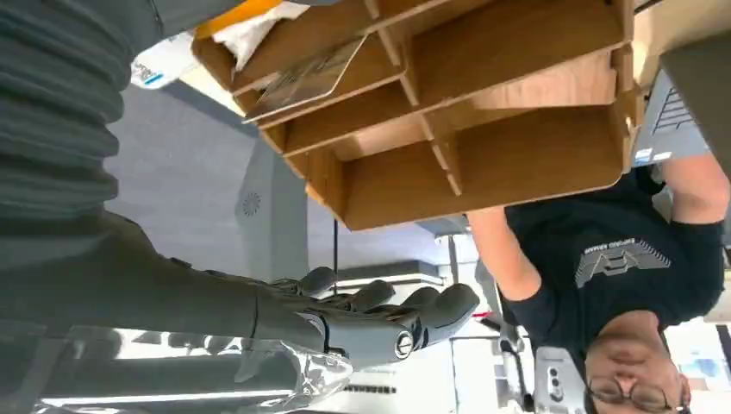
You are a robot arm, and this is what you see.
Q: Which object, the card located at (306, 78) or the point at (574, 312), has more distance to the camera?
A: That's the point at (574, 312).
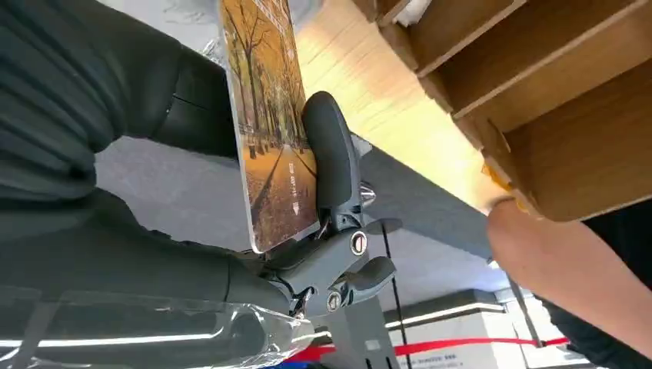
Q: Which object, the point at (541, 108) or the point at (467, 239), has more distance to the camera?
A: That's the point at (467, 239).
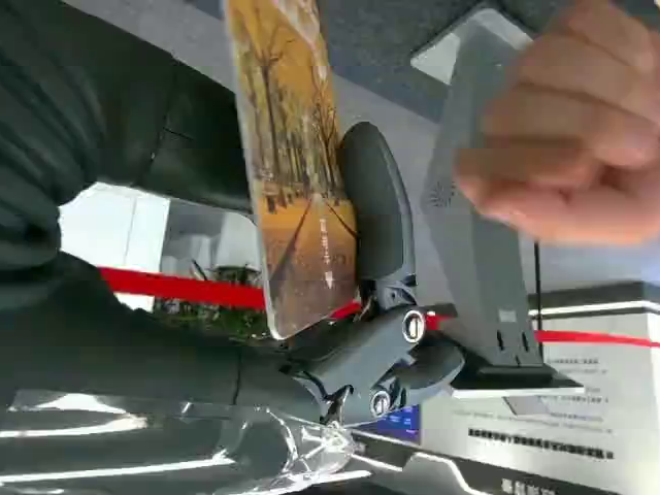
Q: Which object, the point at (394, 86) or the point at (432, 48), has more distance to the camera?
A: That's the point at (394, 86).
